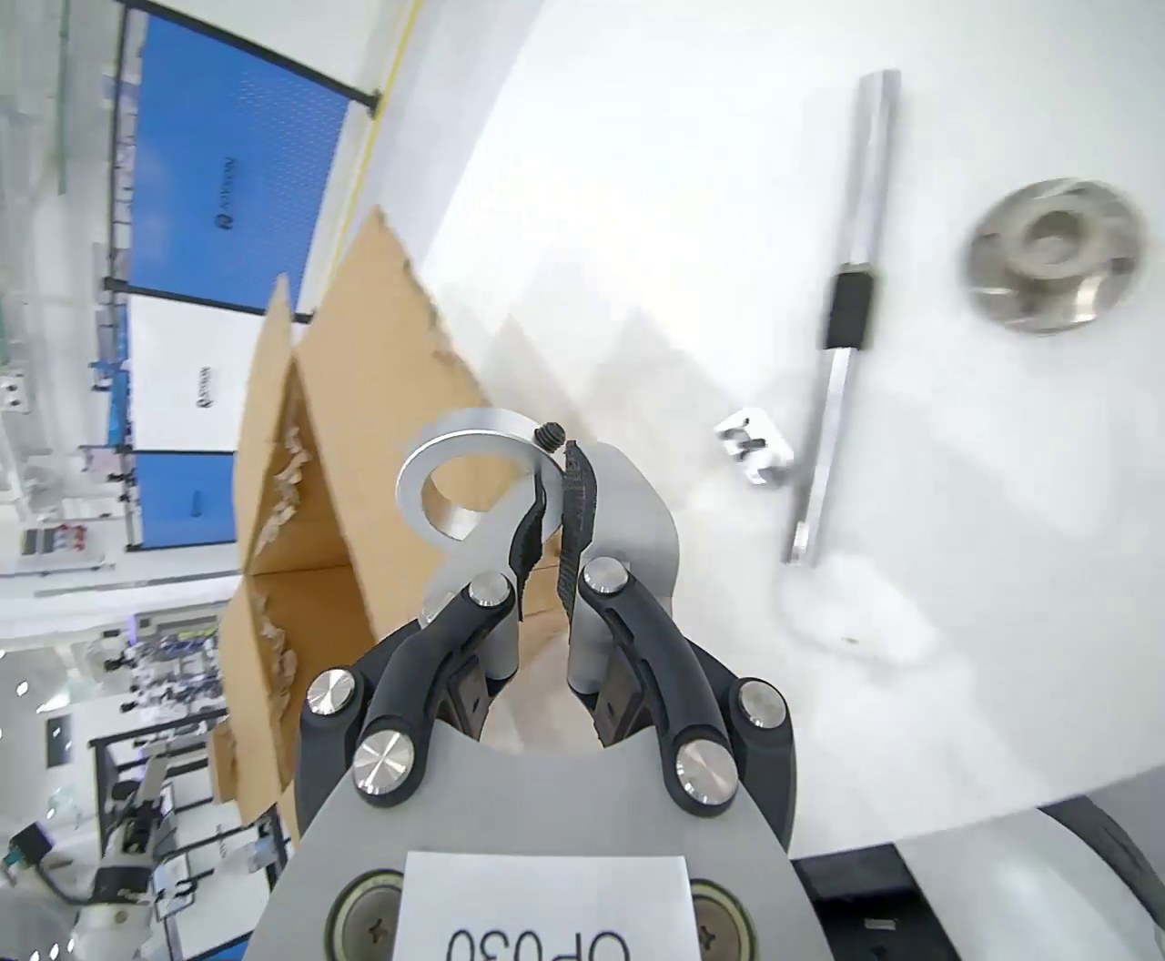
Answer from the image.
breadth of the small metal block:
1 inch
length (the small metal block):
2 inches
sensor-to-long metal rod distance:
7 inches
